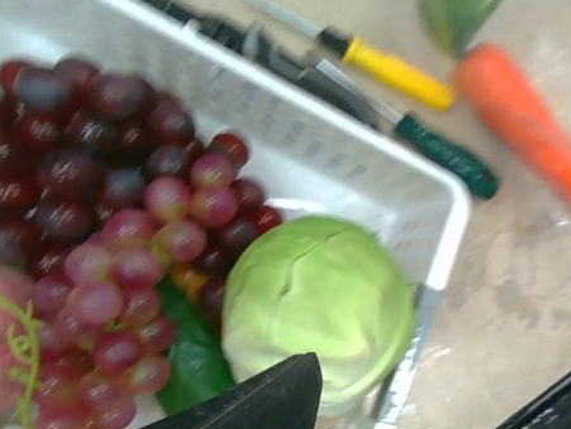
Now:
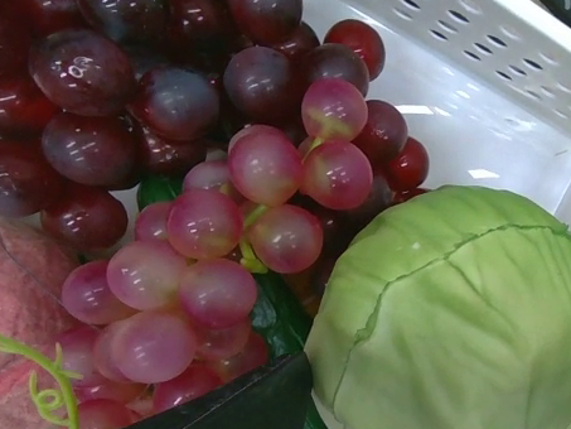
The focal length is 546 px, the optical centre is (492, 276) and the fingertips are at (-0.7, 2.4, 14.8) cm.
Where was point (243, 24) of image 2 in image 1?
[160, 138]
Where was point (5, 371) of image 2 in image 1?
out of view
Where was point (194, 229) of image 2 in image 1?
[121, 234]
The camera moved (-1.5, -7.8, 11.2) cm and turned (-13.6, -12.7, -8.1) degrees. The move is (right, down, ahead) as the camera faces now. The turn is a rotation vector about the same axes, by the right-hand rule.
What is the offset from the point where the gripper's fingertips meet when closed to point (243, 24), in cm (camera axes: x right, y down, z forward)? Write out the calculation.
In image 1: (160, 138)
Lens distortion: small
With the camera's turn undone = (160, 138) rotated by (13.6, 12.7, 8.1) degrees = (316, -28)
Parallax in x = 316 - 243 = 73 px
Pixels from centre = 316 - 492 = -176 px
Depth = (focal length · move right - pixels from centre · move ahead) / parallax = (546 · (-1.5) - (-176) · 11.2) / 73 = (-819 - (-1971.2)) / 73 = 1152.2 / 73 = 15.8 cm
Right of the camera = (x - centre x) · depth / focal length = (243 - 492) · 15.8 / 546 = -7.2 cm
Down from the camera = (y - centre y) · depth / focal length = (24 - 276) · 15.8 / 546 = -7.3 cm
From the fingertips = (right, down, depth) - fingertips = (-7.2, -7.3, 15.8) - (-0.7, 2.4, 14.8) = (-6.5, -9.7, 1.0) cm
Between the fingers? no
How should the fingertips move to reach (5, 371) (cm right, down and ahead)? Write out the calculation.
In image 1: out of view, so can't triangulate
Depth ≈ 14.9 cm
Right of the camera ≈ -13.5 cm
Down from the camera ≈ 2.6 cm
From the fingertips = (right, down, depth) - fingertips = (-13.5, 2.6, 14.9) - (-0.7, 2.4, 14.8) = (-12.8, 0.2, 0.1) cm
Between the fingers? no
